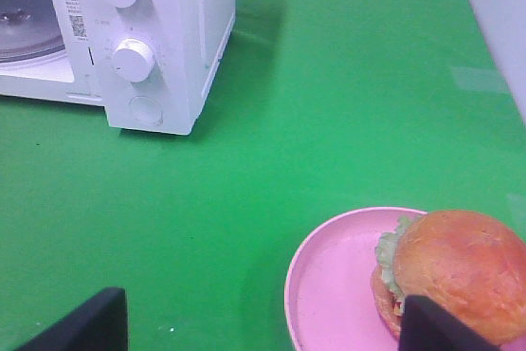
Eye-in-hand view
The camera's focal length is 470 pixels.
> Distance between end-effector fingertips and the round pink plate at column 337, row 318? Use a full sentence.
The round pink plate sits 10.9 inches from the gripper's fingertips.
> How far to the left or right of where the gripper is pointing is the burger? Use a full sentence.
The sideways correction needed to align the end effector with the burger is 5.2 inches to the right.
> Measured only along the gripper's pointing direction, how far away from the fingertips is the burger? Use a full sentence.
The fingertips would draw even with the burger after a forward move of 6.7 inches.
